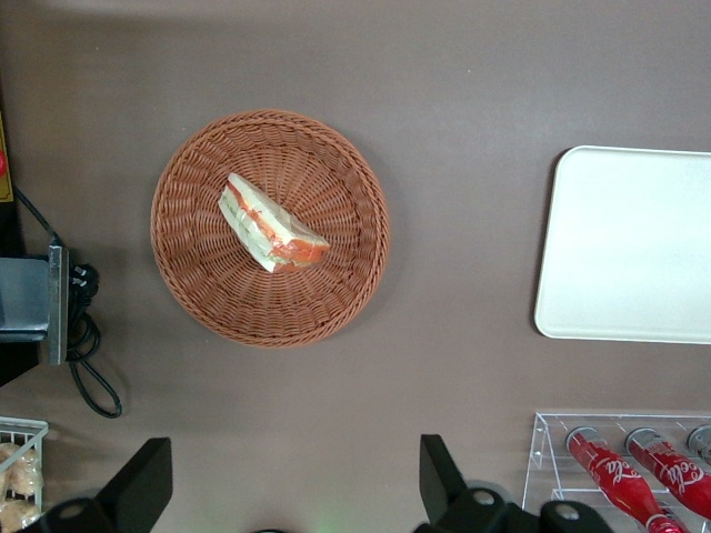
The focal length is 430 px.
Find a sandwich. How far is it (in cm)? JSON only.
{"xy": [272, 225], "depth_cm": 47.5}
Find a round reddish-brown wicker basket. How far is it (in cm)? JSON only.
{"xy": [179, 255], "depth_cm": 55.4}
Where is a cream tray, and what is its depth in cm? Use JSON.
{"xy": [628, 245], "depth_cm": 59.6}
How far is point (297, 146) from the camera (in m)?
0.55
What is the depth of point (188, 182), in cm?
54.3
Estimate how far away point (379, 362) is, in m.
0.63
